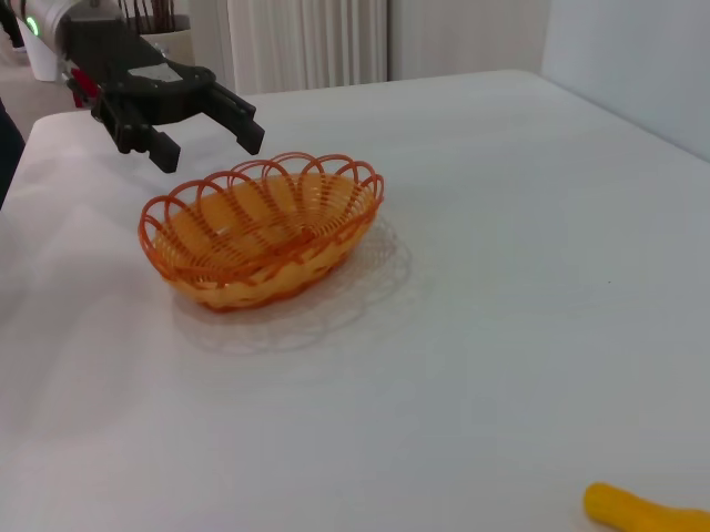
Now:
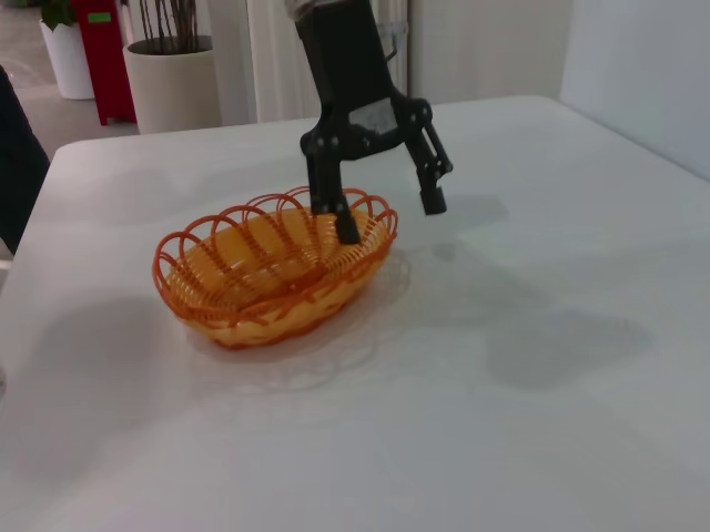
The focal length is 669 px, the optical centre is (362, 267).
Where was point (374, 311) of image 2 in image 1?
[361, 275]
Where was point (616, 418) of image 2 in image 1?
[600, 372]
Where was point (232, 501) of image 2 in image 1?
[223, 454]
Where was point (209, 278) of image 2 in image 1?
[194, 243]
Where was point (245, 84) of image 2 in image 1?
[224, 64]
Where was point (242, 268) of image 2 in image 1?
[228, 234]
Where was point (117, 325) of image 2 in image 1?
[101, 289]
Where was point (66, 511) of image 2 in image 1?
[55, 466]
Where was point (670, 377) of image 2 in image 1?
[652, 334]
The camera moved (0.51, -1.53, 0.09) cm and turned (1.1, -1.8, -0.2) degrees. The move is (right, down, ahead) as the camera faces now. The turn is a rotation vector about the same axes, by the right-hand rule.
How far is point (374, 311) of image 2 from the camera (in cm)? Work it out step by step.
Match in image 1: (361, 275)
Lens distortion: small
With the camera's turn undone = (361, 275) rotated by (-1.1, 1.8, 0.2) degrees = (382, 288)
Shift in y = 288 - 311 = -23 px
Pixels from centre = 288 - 267 = 21 px
Depth = (focal length · move down - pixels from centre · move ahead) / shift = (669 · (-1.53) - 21 · 0.09) / (-23) = (-1023.57 - 1.89) / (-23) = -1025.46 / (-23) = 44.6 cm
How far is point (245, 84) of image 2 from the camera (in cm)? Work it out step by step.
Match in image 1: (224, 64)
Lens distortion: small
With the camera's turn undone = (224, 64) rotated by (-1.1, 1.8, 0.2) degrees = (247, 79)
Shift in y = 79 - 84 = -5 px, too small to triangulate
Depth by eye ≈ 184.3 cm
